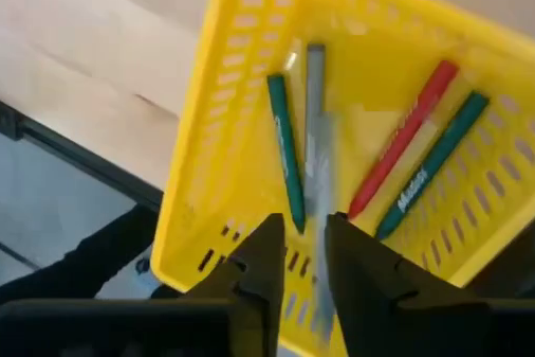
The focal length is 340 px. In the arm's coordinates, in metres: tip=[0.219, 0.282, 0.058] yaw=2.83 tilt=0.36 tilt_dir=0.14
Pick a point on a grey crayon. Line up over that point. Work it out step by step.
Grey crayon: at (321, 136)
Where the gripper would land: (343, 141)
Offset right in the picture: about -0.010 m
Offset up in the picture: about 0.003 m
Picture right, in the arm's axes = (cos(yaw), sin(yaw)) = (cos(2.83), sin(2.83)) = (-0.952, 0.307)
Picture up, in the arm's axes = (-sin(yaw), cos(yaw)) = (-0.307, -0.952)
Move = offset right * picture right + offset up * picture up = -0.010 * (-0.952, 0.307) + 0.003 * (-0.307, -0.952) = (0.009, -0.006) m
New position = tip + move = (0.219, 0.282) + (0.009, -0.006) = (0.228, 0.276) m
Length of the move = sqrt(0.009^2 + (-0.006)^2) = 0.011 m
Already lined up (within 0.02 m)? 0.011 < 0.02, so yes
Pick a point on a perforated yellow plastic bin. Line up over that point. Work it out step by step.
Perforated yellow plastic bin: at (532, 198)
Where the gripper would land: (343, 141)
Offset right in the picture: about 0.061 m
Offset up in the picture: about 0.016 m, after correcting for the viewing angle (in raw pixels, the point is below the landing spot)
Picture right, in the arm's axes = (cos(yaw), sin(yaw)) = (cos(2.83), sin(2.83)) = (-0.952, 0.307)
Picture up, in the arm's axes = (-sin(yaw), cos(yaw)) = (-0.307, -0.952)
Move = offset right * picture right + offset up * picture up = 0.061 * (-0.952, 0.307) + 0.016 * (-0.307, -0.952) = (-0.063, 0.003) m
New position = tip + move = (0.219, 0.282) + (-0.063, 0.003) = (0.156, 0.285) m
Length of the move = sqrt((-0.063)^2 + 0.003^2) = 0.063 m
Already lined up (within 0.02 m)? 0.063 >= 0.02, so no
